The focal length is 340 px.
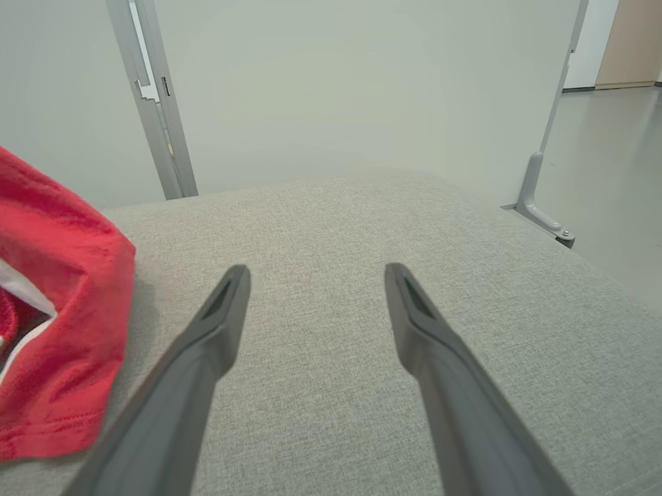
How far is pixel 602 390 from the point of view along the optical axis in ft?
0.771

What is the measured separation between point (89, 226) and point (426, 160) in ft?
2.817

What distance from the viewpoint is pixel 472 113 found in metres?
0.902

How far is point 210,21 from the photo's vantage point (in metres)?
0.622

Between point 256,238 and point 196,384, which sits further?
point 256,238

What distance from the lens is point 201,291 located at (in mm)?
287

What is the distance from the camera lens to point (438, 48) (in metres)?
0.788

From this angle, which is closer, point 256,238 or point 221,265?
point 221,265

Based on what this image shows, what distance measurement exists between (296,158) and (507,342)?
2.174ft

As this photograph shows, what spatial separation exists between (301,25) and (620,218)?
3.978 ft

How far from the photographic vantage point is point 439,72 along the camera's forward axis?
81.8 cm

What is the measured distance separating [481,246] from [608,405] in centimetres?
17.1

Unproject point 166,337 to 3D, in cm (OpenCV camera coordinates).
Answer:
(-12.4, 6.7, 24.5)

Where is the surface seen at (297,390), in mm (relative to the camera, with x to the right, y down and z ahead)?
(-22, 93, 220)

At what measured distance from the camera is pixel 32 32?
53.4 cm

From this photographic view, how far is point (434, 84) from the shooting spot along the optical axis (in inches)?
32.67

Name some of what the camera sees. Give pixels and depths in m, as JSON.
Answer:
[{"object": "garment", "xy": [15, 227], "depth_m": 0.184}]

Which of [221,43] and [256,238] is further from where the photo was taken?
[221,43]
